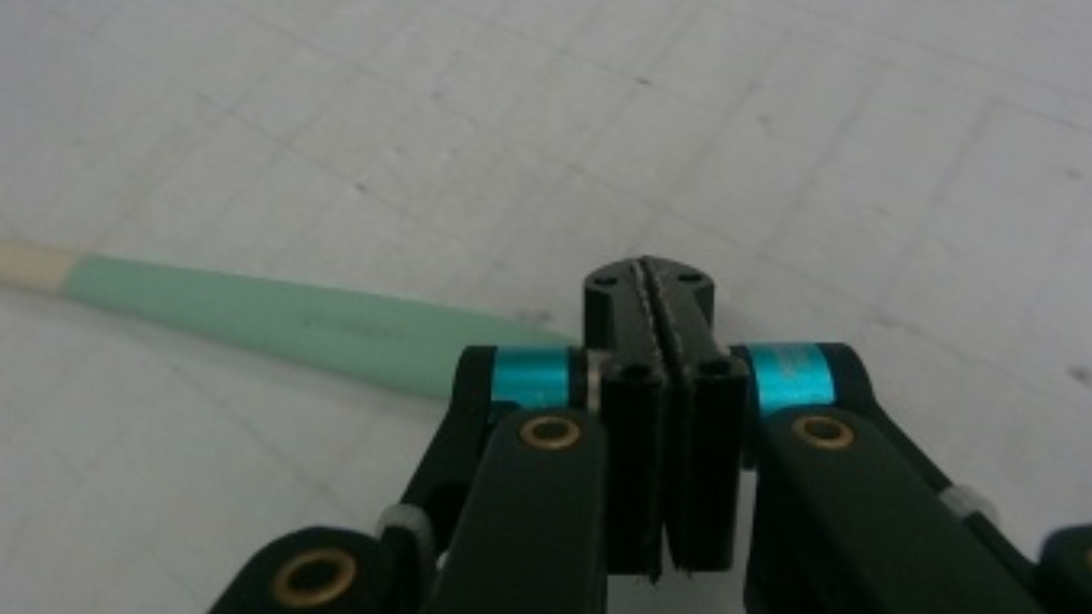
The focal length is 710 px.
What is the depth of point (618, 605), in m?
0.097
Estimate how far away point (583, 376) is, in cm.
8.1
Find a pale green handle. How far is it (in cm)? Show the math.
Position in the image: (389, 340)
Endpoints: (306, 362), (320, 289)
Span in the image = sqrt((320 - 306)^2 + (362 - 289)^2) = 74 px
Actual span ≈ 1.4 cm
Depth = focal length * actual span / span in the image = 710 * 1.4 / 74 = 13.4 cm
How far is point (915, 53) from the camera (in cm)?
13.1
